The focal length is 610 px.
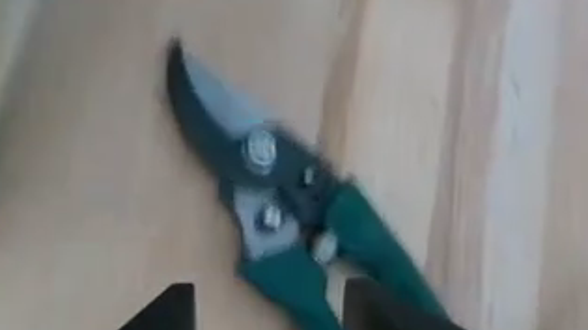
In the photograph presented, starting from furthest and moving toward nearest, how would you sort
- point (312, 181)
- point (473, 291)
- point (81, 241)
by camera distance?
point (473, 291) > point (312, 181) > point (81, 241)

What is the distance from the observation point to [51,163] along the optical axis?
7.27 inches

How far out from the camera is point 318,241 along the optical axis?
19.8 centimetres

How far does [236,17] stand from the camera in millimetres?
221

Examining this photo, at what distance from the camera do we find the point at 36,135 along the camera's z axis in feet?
0.608

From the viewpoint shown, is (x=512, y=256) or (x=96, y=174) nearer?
(x=96, y=174)

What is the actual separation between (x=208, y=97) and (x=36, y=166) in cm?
6.1

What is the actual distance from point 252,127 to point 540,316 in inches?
4.93

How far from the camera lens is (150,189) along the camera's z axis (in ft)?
0.635

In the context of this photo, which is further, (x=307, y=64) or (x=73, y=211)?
(x=307, y=64)

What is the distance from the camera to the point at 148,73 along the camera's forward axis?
20.4 cm

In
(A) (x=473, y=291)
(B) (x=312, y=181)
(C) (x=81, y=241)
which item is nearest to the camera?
(C) (x=81, y=241)

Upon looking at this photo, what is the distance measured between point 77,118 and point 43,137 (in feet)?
0.041

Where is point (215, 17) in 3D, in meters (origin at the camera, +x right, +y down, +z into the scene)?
(-0.029, -0.053, 0.218)

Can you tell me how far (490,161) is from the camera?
24.1 centimetres

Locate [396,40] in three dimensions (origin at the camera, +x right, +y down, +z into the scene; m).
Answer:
(0.038, -0.047, 0.242)

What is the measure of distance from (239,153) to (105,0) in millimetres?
72

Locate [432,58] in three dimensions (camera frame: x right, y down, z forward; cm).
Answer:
(5.2, -4.1, 24.5)

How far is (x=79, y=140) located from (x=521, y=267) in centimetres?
16.5

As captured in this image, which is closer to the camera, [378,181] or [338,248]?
[338,248]

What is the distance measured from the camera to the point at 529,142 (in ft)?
0.818

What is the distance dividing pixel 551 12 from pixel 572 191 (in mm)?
77

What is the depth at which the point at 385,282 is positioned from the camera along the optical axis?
0.205 metres
